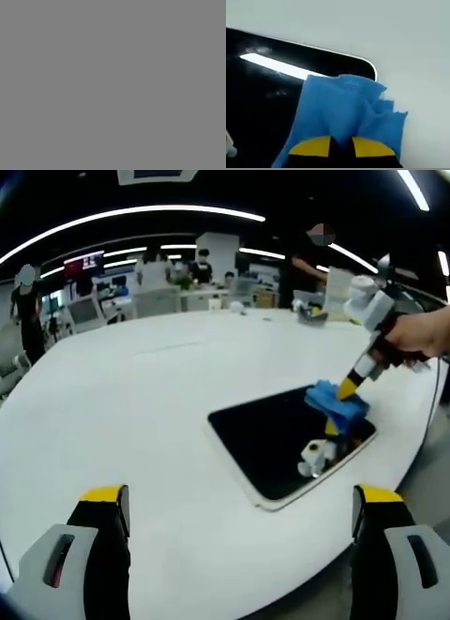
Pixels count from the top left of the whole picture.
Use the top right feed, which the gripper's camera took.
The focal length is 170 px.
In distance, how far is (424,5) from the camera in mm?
156

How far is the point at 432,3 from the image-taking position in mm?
155

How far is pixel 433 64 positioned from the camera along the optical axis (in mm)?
143

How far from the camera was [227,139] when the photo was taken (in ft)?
0.507

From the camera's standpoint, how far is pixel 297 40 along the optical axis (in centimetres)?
17.0

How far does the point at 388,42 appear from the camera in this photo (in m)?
0.155

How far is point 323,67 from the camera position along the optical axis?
153 mm

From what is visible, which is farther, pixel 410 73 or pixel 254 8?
pixel 254 8

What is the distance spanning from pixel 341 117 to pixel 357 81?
26 millimetres

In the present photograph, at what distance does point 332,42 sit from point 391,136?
0.101 meters

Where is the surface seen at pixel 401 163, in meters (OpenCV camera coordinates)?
(0.054, 0.069, 0.131)

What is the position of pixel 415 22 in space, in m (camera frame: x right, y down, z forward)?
(0.079, -0.059, 0.154)

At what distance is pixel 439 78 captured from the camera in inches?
5.50

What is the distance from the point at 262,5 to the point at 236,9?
0.163 ft

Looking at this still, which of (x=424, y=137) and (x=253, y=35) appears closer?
(x=424, y=137)

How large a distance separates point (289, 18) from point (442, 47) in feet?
0.543
